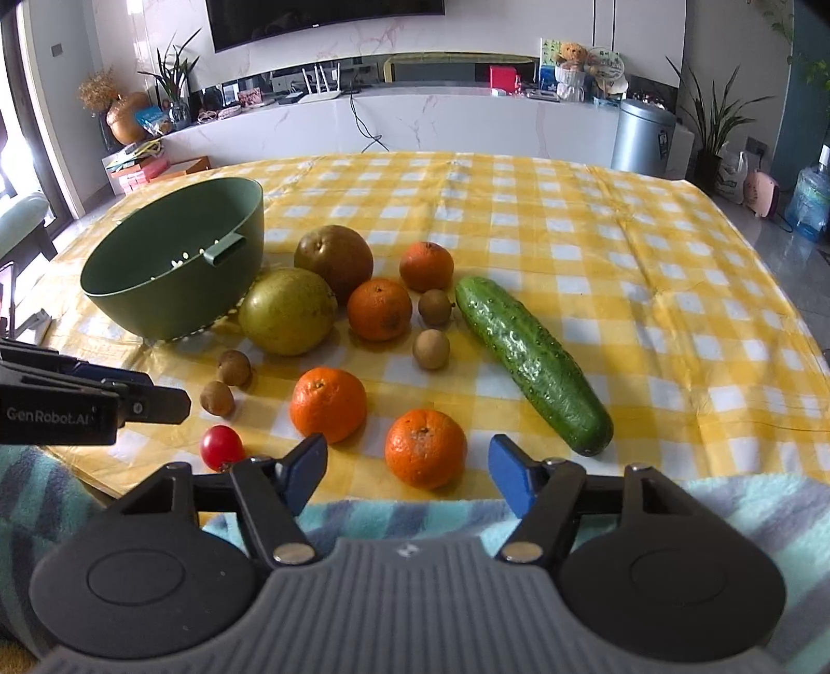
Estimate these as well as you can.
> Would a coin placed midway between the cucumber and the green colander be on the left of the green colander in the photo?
no
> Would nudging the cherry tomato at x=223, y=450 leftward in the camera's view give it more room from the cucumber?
yes
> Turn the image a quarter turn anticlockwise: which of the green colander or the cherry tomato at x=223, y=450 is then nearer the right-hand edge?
the cherry tomato
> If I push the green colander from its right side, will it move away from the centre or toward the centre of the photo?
away from the centre
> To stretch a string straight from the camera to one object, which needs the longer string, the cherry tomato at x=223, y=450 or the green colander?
the green colander
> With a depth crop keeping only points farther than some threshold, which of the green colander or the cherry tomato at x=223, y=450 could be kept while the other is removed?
the green colander
